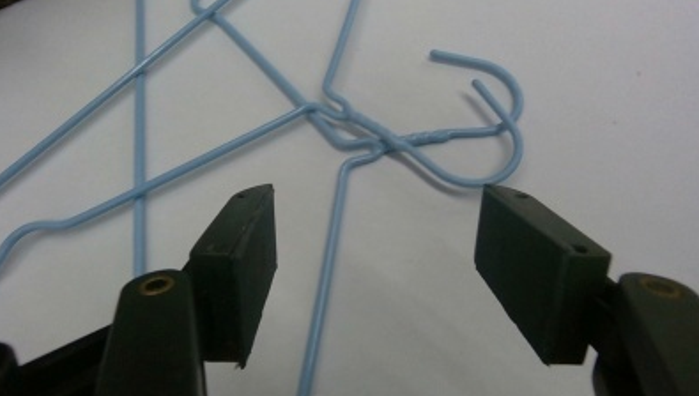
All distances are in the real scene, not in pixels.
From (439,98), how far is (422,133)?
2.8 cm

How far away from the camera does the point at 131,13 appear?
0.802ft

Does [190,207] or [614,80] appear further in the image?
[614,80]

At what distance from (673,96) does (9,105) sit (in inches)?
14.30

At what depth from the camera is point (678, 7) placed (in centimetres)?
23.3

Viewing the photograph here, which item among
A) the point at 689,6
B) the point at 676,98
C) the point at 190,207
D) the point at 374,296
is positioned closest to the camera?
the point at 374,296

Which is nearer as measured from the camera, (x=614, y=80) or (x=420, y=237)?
(x=420, y=237)

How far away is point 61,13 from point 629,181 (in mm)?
346

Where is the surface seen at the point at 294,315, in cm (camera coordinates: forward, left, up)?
(15.9, 2.3, -4.9)

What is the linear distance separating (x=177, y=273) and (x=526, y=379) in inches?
5.38

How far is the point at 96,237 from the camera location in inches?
6.96

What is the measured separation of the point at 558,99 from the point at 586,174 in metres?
0.045

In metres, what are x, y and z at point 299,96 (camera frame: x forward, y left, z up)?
(0.207, 0.027, 0.055)

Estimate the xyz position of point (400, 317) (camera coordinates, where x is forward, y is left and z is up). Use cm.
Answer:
(15.8, -2.1, -4.9)

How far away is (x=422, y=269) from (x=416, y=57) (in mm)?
124

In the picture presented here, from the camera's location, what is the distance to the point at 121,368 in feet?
0.161

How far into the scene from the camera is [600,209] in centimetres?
17.6

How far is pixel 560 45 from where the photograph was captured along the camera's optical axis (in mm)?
222

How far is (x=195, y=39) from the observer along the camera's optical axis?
233 mm

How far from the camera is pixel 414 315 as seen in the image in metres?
0.158

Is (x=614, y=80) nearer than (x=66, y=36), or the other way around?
(x=614, y=80)

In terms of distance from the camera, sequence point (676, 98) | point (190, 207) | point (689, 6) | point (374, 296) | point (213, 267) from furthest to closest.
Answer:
1. point (689, 6)
2. point (676, 98)
3. point (190, 207)
4. point (374, 296)
5. point (213, 267)

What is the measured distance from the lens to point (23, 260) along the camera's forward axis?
173 millimetres
